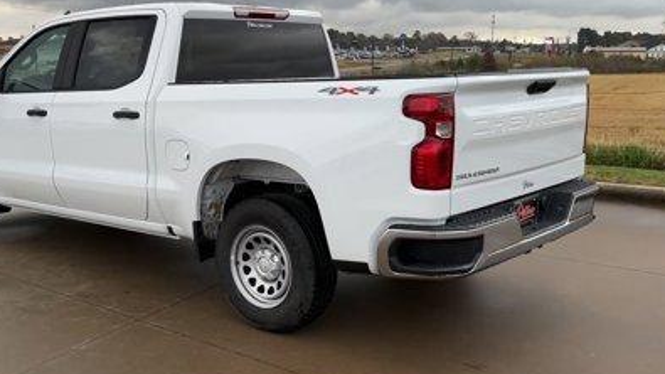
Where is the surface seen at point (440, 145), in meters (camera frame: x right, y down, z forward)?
(0.52, -0.20, 3.90)

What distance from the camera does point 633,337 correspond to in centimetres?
472

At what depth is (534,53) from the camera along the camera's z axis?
18.0 metres

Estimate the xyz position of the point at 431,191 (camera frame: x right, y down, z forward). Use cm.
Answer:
(48, 2, 392)

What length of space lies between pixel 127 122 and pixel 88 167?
0.59 m

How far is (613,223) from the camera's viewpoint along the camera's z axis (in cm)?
774

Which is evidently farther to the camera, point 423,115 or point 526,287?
point 526,287

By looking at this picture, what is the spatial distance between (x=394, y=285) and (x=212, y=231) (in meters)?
1.46

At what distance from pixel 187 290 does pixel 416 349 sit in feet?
5.94

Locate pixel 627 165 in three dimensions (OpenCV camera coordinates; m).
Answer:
(3.90, -0.28, 10.94)

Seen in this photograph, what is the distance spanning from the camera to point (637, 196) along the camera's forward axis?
8.83m

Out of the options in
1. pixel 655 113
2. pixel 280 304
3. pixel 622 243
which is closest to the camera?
pixel 280 304

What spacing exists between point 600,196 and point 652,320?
4260 mm

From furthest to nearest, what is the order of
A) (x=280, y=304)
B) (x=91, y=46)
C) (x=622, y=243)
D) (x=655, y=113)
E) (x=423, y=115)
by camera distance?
(x=655, y=113) → (x=622, y=243) → (x=91, y=46) → (x=280, y=304) → (x=423, y=115)

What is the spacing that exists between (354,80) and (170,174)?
149cm

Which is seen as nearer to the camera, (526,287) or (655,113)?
(526,287)

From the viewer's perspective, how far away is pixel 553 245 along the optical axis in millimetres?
6869

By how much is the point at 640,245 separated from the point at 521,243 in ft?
9.68

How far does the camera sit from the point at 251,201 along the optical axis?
182 inches

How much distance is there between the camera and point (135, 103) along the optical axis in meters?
5.11

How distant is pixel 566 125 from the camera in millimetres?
4988

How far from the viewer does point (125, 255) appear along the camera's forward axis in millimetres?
6456

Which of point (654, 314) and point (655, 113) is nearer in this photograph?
point (654, 314)
